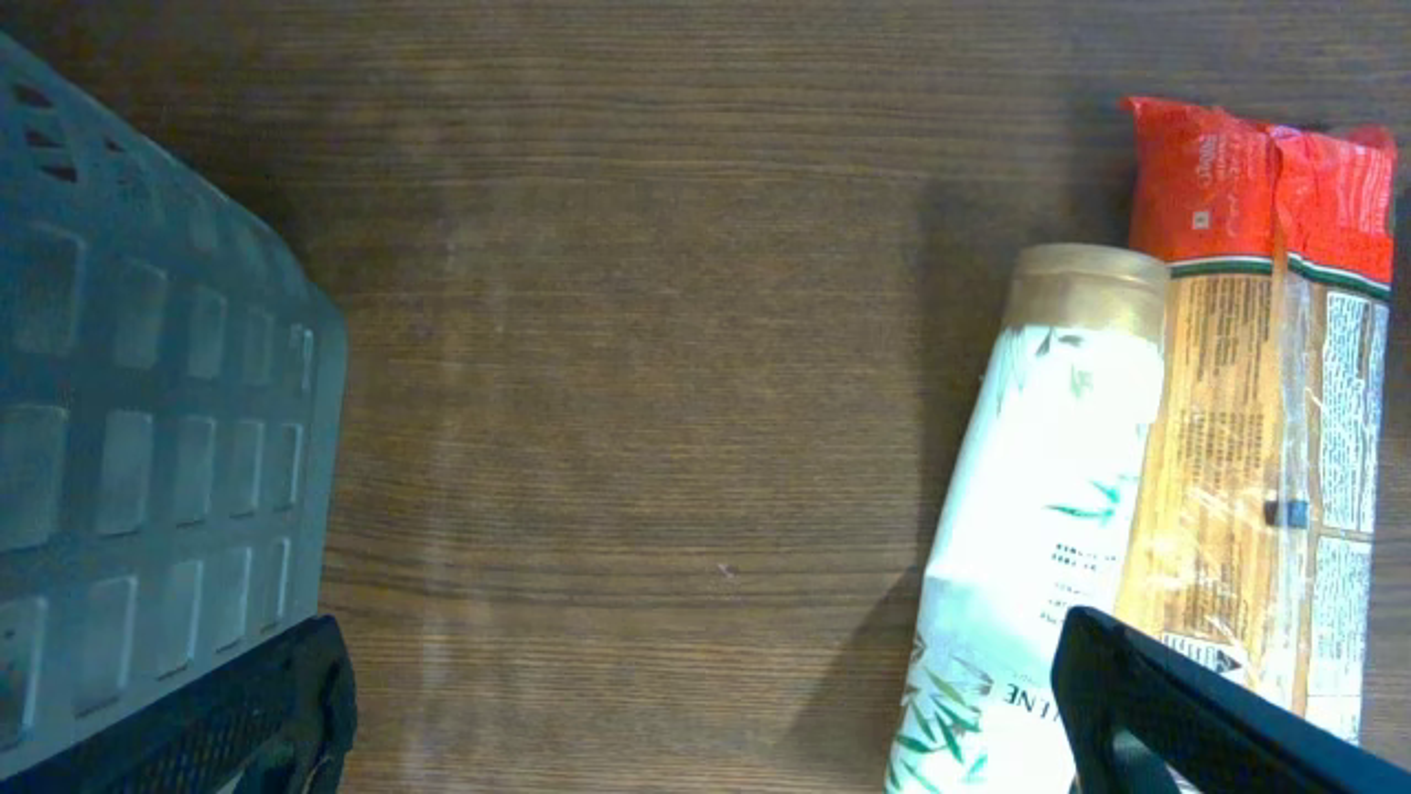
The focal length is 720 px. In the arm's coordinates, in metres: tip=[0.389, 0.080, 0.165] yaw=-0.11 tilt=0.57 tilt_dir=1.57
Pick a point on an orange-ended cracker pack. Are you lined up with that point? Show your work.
Orange-ended cracker pack: at (1262, 208)
Going straight down, the gripper lands at: (734, 541)
Gap right in the picture ≈ 0.170 m
Gap up in the picture ≈ 0.111 m
Picture right, in the arm's axes = (cos(yaw), sin(yaw)) = (cos(-0.11), sin(-0.11)) = (0.994, -0.110)
Picture up, in the arm's axes = (-sin(yaw), cos(yaw)) = (0.110, 0.994)
Move = gap right * picture right + gap up * picture up = 0.170 * (0.994, -0.110) + 0.111 * (0.110, 0.994) = (0.181, 0.092) m
New position = tip + move = (0.389, 0.080) + (0.181, 0.092) = (0.570, 0.172) m
Length of the move = sqrt(0.181^2 + 0.092^2) = 0.203 m
Lined up (within 0.02 m)? 0.203 >= 0.02, so no
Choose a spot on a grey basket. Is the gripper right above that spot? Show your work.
Grey basket: at (173, 340)
Going straight down, the gripper lands at: (734, 541)
Gap right in the picture ≈ -0.132 m
Gap up in the picture ≈ 0.054 m
Picture right, in the arm's axes = (cos(yaw), sin(yaw)) = (cos(-0.11), sin(-0.11)) = (0.994, -0.110)
Picture up, in the arm's axes = (-sin(yaw), cos(yaw)) = (0.110, 0.994)
Move = gap right * picture right + gap up * picture up = -0.132 * (0.994, -0.110) + 0.054 * (0.110, 0.994) = (-0.125, 0.068) m
New position = tip + move = (0.389, 0.080) + (-0.125, 0.068) = (0.264, 0.148) m
Length of the move = sqrt((-0.125)^2 + 0.068^2) = 0.142 m
Lined up (within 0.02 m)? 0.142 >= 0.02, so no
